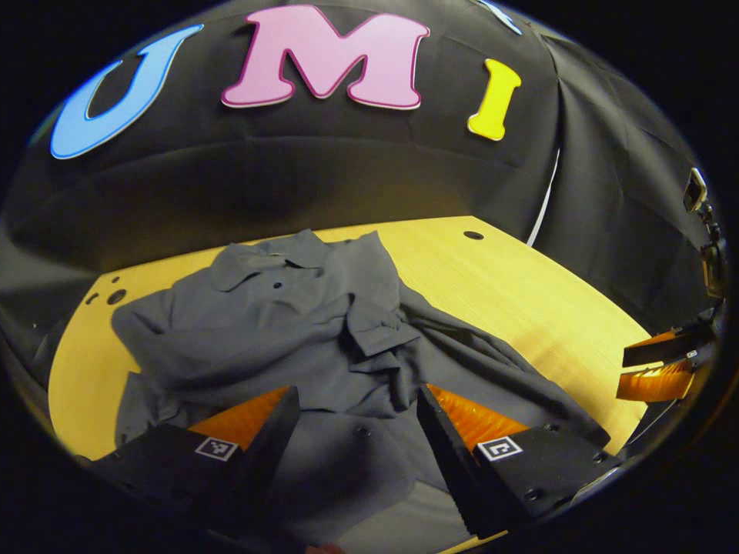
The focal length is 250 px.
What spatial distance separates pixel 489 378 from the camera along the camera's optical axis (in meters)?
0.20

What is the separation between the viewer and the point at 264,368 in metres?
0.20

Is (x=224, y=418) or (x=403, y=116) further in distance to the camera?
(x=403, y=116)

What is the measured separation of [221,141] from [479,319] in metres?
0.51

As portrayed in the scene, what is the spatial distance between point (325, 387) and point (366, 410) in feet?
0.14

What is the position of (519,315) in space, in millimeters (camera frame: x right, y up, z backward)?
(220, -63, -310)

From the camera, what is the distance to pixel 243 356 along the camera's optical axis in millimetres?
188

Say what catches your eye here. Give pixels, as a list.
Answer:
- grey garment (297, 323)

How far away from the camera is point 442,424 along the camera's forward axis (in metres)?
0.09

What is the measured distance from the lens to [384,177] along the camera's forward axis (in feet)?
1.59

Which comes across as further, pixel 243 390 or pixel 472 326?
pixel 472 326

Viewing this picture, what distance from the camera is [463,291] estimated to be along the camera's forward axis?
1.192ft

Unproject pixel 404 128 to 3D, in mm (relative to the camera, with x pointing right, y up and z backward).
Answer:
(73, 334, -401)

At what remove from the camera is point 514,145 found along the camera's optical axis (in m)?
0.49

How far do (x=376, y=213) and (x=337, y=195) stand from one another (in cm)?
11.3

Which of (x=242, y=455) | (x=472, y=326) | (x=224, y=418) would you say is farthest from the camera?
(x=472, y=326)

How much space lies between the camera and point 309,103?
308 mm

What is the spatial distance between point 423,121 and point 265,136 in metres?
0.30
